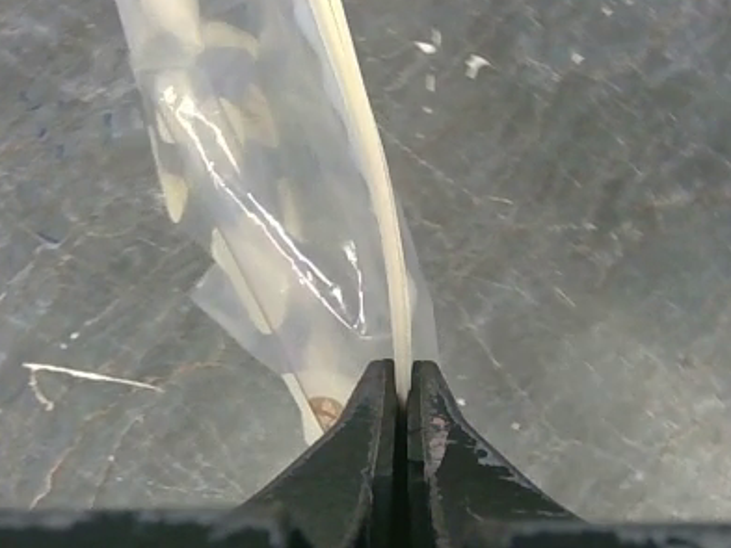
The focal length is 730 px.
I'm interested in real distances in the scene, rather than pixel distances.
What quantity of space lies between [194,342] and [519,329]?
149 mm

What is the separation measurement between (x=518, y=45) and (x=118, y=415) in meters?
0.252

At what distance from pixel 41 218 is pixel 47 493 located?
13.0cm

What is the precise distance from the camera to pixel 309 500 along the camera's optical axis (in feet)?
0.270

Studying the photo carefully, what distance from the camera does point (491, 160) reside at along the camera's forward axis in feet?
1.078

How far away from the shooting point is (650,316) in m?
0.311

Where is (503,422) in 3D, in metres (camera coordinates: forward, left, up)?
(0.316, -0.061, -0.066)

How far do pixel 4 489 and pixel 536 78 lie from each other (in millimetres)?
312

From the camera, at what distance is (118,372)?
34.5 cm

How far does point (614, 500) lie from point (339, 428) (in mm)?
239

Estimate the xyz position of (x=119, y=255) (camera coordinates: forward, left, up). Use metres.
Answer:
(0.351, 0.115, 0.009)

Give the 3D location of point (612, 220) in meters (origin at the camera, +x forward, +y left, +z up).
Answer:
(0.318, -0.111, 0.024)

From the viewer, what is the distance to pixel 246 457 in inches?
13.06

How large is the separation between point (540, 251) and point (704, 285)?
7.3 cm

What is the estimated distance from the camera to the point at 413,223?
33.1 cm

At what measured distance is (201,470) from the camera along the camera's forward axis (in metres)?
0.334

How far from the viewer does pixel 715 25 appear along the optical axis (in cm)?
31.9

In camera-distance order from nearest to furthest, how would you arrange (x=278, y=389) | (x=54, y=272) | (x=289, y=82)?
1. (x=289, y=82)
2. (x=278, y=389)
3. (x=54, y=272)

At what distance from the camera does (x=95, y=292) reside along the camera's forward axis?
351mm

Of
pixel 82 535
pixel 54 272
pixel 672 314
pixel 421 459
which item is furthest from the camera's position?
pixel 54 272

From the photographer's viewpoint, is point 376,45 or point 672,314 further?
point 376,45

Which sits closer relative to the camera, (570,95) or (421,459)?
(421,459)

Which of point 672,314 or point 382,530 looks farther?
point 672,314
